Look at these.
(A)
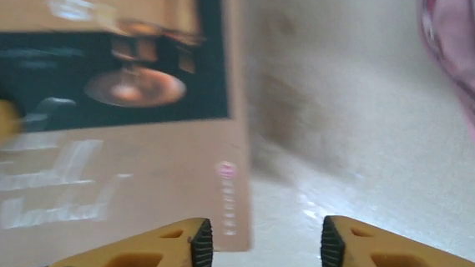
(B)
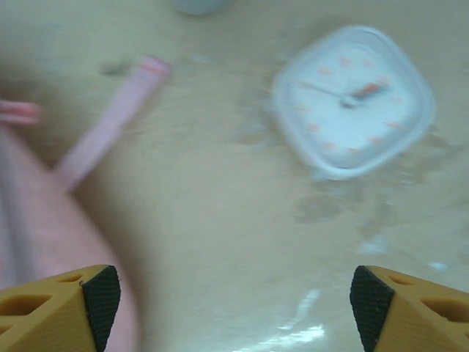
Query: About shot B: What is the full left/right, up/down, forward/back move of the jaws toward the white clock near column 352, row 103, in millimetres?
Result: 74 millimetres to the right, 34 millimetres up, 119 millimetres forward
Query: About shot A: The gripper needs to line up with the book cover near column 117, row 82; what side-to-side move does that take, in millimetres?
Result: 63 millimetres to the left
